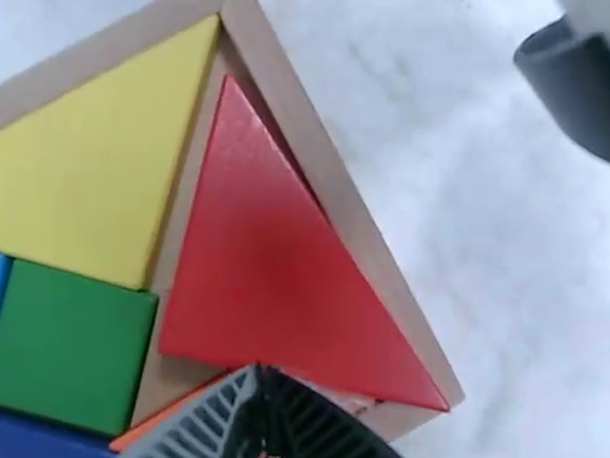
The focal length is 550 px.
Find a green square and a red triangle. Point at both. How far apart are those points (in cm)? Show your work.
Green square: at (72, 334), depth: about 13.8 cm
Red triangle: at (270, 291), depth: about 13.4 cm
Offset in the image plane: about 5.1 cm
Depth offset = 13.8 - 13.4 = 0.4 cm
Total distance = sqrt(offset in the image plane^2 + depth offset^2) = sqrt(5.1^2 + 0.4^2) = 5.1 cm
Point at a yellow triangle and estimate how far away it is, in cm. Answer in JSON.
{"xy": [65, 188], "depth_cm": 13.7}
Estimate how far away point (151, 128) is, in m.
0.136
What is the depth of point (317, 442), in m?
0.102
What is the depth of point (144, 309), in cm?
13.8
